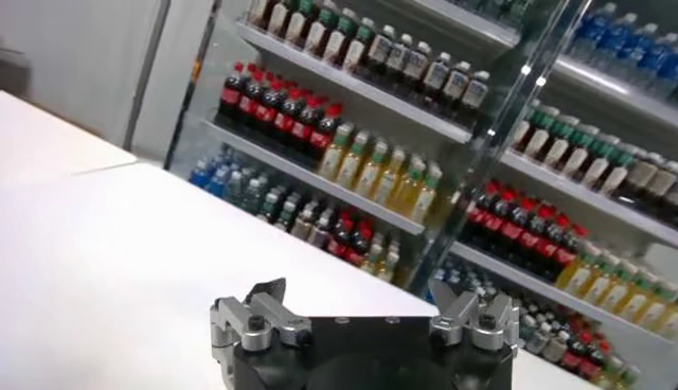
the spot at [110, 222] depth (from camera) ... 16 inches
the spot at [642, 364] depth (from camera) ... 56 inches
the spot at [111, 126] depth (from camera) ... 78 inches
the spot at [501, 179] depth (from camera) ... 58 inches
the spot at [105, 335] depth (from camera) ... 11 inches
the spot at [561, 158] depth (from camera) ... 48 inches
